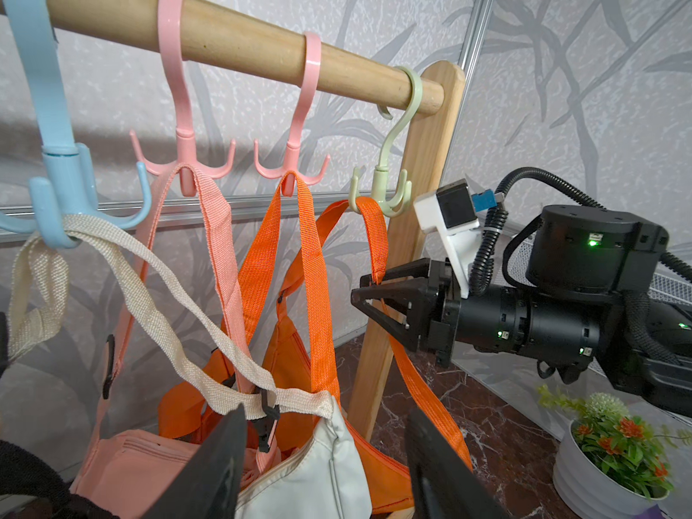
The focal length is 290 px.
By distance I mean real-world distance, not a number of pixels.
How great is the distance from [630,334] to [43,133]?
15.44 inches

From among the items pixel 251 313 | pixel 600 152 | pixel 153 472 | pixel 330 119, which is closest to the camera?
pixel 251 313

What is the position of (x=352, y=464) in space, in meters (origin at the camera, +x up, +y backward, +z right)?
(-0.196, -0.300, 0.006)

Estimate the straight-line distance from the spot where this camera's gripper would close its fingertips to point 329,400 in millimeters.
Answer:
197

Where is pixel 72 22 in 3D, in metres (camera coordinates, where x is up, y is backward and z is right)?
(0.101, -0.123, -0.125)

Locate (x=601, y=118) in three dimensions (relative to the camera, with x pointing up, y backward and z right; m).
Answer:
(0.259, -0.608, 0.498)

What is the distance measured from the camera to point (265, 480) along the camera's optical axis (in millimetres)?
296

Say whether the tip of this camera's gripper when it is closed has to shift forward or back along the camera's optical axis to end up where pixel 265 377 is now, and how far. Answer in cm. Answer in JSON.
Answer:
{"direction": "forward", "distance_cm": 14.0}

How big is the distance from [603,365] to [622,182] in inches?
20.70

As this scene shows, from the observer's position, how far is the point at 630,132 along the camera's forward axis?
58.3cm

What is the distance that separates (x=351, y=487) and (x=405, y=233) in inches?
10.34

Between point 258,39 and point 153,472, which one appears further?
point 153,472

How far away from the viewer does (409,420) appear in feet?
0.295

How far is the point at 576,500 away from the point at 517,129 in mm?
695

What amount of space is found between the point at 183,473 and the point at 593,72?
0.845 metres

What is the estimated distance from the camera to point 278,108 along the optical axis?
0.471 meters

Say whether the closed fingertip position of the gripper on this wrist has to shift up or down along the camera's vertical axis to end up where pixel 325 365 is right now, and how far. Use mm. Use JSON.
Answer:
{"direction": "down", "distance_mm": 48}

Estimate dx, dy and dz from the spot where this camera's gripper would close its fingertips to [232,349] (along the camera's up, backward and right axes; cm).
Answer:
(-1.3, -11.6, -7.8)

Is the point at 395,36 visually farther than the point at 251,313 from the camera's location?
Yes

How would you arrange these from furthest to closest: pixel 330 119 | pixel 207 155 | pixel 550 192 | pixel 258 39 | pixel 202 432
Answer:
pixel 550 192 → pixel 330 119 → pixel 207 155 → pixel 202 432 → pixel 258 39

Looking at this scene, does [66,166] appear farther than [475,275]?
No

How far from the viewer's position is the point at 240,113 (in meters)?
0.433

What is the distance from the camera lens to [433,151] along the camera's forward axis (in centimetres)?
31.4

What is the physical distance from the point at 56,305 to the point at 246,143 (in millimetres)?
363

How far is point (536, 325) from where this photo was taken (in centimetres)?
25.3

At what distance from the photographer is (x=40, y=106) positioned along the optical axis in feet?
0.433

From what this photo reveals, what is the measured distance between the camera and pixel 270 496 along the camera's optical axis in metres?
0.298
